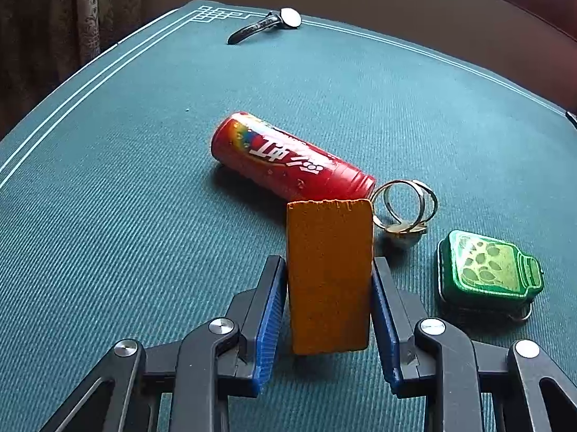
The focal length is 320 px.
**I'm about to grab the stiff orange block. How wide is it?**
1.1 inches.

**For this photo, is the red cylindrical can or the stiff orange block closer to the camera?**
The stiff orange block.

